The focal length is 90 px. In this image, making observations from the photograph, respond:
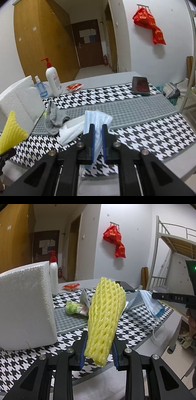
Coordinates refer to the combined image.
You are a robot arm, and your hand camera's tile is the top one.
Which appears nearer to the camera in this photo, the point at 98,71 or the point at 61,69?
the point at 61,69

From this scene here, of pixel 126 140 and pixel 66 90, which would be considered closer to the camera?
pixel 126 140

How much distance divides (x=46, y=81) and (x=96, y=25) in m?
3.04

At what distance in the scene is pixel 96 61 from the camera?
3710 millimetres

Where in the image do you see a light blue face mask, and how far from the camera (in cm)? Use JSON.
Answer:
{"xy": [96, 120], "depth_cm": 13.5}

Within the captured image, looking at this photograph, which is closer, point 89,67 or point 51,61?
point 51,61

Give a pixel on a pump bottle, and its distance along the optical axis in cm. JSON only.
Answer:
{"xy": [53, 81], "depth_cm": 39.4}

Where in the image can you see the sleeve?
(11, 132)

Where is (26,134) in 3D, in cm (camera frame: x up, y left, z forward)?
(-6.7, 13.5, 12.6)

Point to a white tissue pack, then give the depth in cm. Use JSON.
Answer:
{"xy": [70, 131], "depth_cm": 22.3}

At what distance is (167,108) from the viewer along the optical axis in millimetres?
248

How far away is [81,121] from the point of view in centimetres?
25.9

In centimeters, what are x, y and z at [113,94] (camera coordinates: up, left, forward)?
(1.3, -6.3, 36.5)

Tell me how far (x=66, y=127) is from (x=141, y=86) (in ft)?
1.09

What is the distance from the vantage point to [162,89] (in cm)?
135.9

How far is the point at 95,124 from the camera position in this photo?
5.18 inches

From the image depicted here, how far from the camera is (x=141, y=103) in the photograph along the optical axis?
0.962 ft

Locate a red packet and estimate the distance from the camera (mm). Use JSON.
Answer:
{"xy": [74, 86], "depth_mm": 431}

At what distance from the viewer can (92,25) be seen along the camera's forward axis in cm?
282.8

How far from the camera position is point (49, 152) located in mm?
61

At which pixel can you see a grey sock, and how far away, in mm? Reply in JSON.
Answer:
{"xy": [54, 119], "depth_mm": 238}

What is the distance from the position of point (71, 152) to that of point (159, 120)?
0.25 metres

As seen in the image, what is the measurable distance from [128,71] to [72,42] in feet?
8.78
